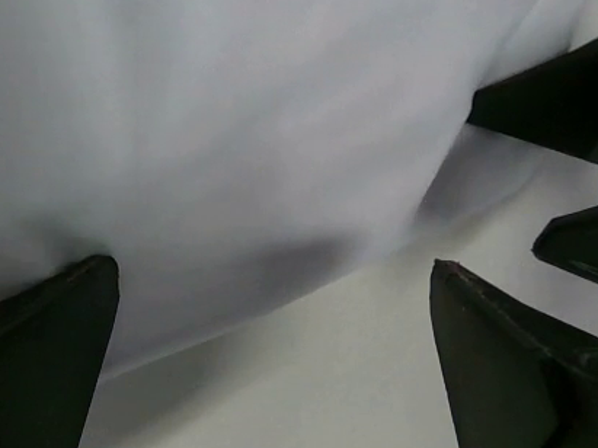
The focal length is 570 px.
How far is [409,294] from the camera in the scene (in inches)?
10.01

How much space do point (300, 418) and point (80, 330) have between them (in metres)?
0.13

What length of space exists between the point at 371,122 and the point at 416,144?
28 mm

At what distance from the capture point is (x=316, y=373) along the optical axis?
0.23m

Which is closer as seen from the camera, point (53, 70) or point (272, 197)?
point (53, 70)

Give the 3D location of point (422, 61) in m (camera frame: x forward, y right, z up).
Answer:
(0.208, 0.045, 0.059)

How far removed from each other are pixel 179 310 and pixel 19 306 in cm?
6.9

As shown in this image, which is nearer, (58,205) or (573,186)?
(58,205)

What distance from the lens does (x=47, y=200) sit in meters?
0.14

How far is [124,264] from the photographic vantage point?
15.5 cm

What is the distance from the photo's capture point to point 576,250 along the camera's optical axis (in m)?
0.17

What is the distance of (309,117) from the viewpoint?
0.596 ft

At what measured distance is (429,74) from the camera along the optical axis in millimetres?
213

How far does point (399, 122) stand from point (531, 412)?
5.48 inches

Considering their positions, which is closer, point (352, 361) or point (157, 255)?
point (157, 255)

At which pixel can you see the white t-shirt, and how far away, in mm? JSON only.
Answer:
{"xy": [213, 56], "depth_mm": 151}

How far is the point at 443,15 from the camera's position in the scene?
0.679ft

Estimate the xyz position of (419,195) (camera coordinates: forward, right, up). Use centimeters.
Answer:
(23.3, 4.9, 1.2)
